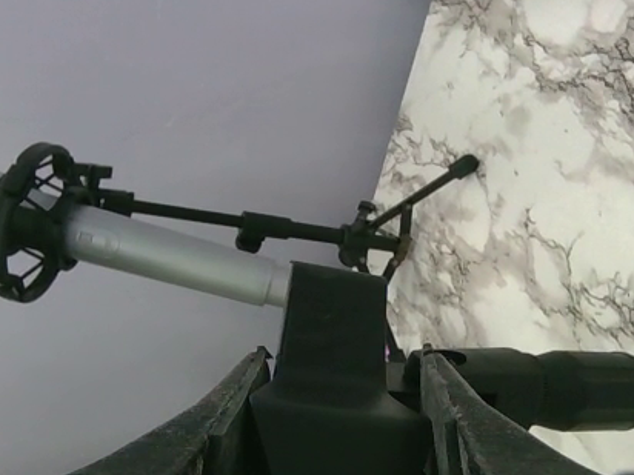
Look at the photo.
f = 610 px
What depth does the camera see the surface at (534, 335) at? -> Maybe 38.2cm.
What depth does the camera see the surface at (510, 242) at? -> Maybe 41.9cm.
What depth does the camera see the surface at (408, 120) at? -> Maybe 59.7cm.
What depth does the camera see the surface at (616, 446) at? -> Maybe 30.6cm.
